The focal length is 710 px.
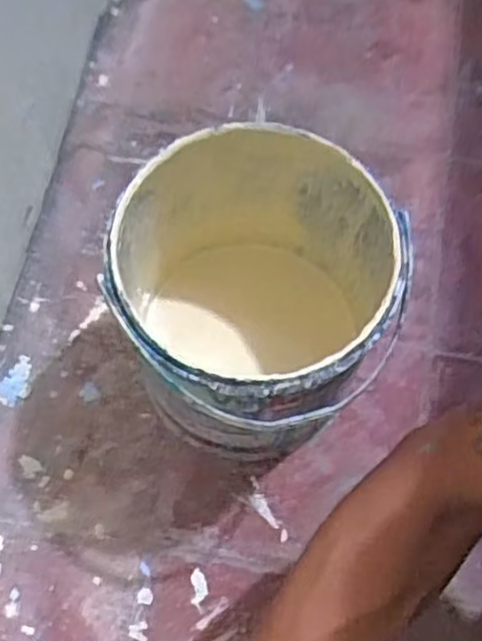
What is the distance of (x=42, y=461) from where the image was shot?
0.56 m

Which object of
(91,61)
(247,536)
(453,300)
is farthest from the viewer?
(91,61)

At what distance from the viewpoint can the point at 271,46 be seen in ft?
2.45

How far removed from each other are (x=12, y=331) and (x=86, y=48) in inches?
11.09

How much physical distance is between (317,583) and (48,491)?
0.892ft

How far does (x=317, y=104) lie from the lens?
0.70 meters

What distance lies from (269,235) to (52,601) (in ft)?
1.08

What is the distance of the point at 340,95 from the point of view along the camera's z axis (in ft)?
2.33

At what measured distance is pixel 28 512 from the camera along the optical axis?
1.777 feet

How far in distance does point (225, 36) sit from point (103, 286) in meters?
0.40

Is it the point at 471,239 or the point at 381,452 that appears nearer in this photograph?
the point at 381,452

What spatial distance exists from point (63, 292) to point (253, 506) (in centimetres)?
24.6

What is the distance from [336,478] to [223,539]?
0.332ft

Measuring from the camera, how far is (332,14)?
0.75 m

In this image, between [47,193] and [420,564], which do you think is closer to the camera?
[420,564]

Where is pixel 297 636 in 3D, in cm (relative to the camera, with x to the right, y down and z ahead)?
(2.9, 16.0, 34.8)

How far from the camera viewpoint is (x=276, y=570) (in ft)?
1.73

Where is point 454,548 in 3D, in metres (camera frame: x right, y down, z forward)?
(0.111, 0.119, 0.362)

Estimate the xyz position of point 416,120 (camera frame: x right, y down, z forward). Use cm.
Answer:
(16.8, -19.1, 69.3)

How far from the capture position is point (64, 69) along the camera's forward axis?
0.63 m

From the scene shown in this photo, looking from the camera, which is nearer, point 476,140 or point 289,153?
point 289,153

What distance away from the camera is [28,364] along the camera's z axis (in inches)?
23.09

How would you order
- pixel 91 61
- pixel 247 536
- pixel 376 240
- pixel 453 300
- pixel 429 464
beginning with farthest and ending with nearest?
1. pixel 91 61
2. pixel 453 300
3. pixel 247 536
4. pixel 376 240
5. pixel 429 464
